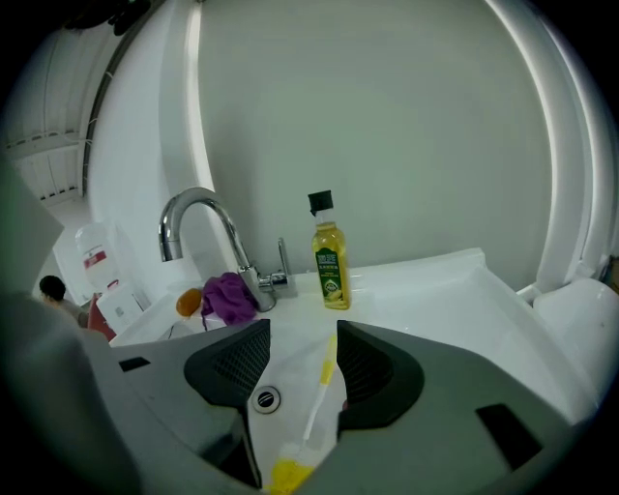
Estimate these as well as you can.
Is point (368,281) further away from the camera than point (212,196)? Return a boolean.
true
How far is it from point (368,281) over to point (303,113) (m)? Round it. Answer in a sentence.
The real-world distance between point (368,281) and point (303,113) is approximately 0.46 m.
What is the Euclidean distance between point (400,224) and point (177,287) (m)? Round it. Answer in a sentence.
Measured in 3D, the distance from point (400,224) to point (177,287) is 0.79 m.
From this vantage point, how far off is point (358,320) (m)? Round it. Answer in a sentence.
The camera's distance to point (358,320) comes out to 0.22 m.
